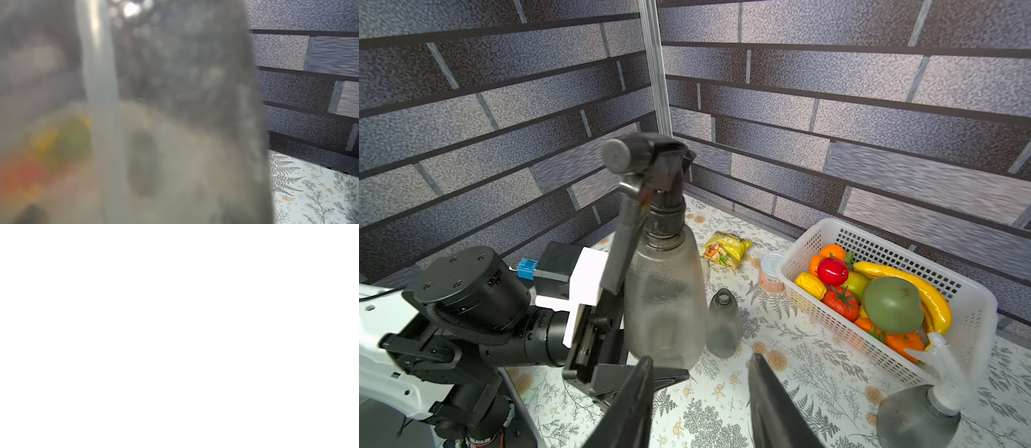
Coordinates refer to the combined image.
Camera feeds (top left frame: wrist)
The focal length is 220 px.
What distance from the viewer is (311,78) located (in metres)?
0.62

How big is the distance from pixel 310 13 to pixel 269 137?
0.33m

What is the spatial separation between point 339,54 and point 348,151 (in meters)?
0.23

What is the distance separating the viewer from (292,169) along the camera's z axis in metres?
0.61

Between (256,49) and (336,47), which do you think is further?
(256,49)

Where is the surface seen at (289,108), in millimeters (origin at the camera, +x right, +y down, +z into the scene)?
(279, -14, 676)

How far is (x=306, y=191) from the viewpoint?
21.71 inches

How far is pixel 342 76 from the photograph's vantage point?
0.60 m

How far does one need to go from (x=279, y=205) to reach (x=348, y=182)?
0.585ft

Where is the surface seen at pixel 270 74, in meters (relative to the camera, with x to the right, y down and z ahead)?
(0.233, -0.100, 0.657)

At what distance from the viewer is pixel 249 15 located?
2.020 ft

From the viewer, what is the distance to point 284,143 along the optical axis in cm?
71.9

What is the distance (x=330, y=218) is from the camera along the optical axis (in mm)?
500

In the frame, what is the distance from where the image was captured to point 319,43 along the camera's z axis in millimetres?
585

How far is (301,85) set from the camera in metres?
0.64

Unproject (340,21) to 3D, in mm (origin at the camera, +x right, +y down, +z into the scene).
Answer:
(335, -188, 552)

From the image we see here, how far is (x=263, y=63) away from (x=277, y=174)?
0.27 metres

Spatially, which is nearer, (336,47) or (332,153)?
(336,47)

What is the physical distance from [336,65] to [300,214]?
12.75 inches

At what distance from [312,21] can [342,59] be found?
4.03 inches
